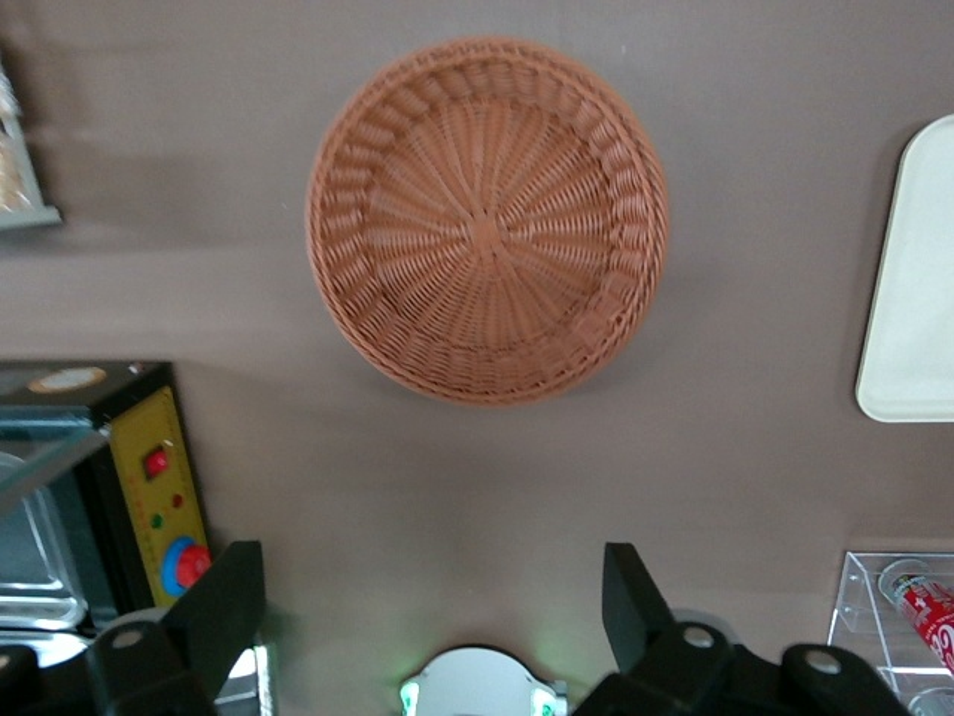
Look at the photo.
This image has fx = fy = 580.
In order to align with the basket at <488, 220>, should the arm translate left or right? Tell me briefly.
right
What forward distance along the approach axis separates the fingertips from the basket at <488, 220>? Tell me briefly.
Approximately 37.3cm.
Vertical misalignment, gripper frame, to the basket at <488, 220>: how much and which way? Answer in a sentence.
Moving 12.1cm up aligns it.
